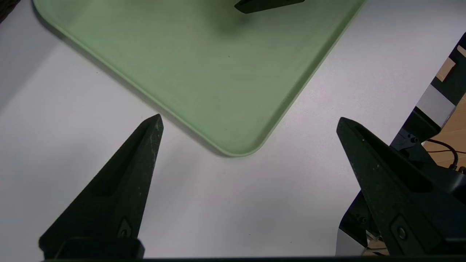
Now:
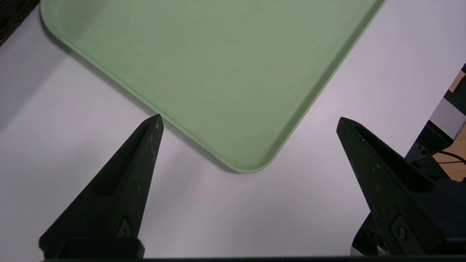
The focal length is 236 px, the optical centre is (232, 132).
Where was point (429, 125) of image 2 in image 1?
[417, 111]
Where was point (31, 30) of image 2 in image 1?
[23, 15]
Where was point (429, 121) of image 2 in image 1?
[416, 108]
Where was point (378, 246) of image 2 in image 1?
[367, 231]
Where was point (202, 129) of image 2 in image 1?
[194, 114]
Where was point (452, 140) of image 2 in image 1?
[440, 128]
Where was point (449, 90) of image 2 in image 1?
[437, 77]
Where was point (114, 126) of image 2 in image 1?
[109, 111]
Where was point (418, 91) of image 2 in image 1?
[405, 78]
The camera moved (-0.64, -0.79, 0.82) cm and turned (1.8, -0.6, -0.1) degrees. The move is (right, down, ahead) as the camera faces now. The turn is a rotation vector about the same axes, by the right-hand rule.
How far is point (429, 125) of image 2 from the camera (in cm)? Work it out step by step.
Match in image 1: (417, 111)
Lens distortion: small
With the camera's turn undone = (417, 111) rotated by (-1.8, 0.6, 0.1) degrees = (421, 119)
Disparity in x = 421 - 429 = -8 px, too small to triangulate
Depth ≈ 42.0 cm
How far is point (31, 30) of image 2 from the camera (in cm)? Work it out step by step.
Match in image 1: (23, 15)
Lens distortion: small
With the camera's turn undone = (23, 15) rotated by (-1.8, 0.6, 0.1) degrees = (31, 25)
Disparity in y = 25 - 30 = -5 px, too small to triangulate
Depth ≈ 22.1 cm
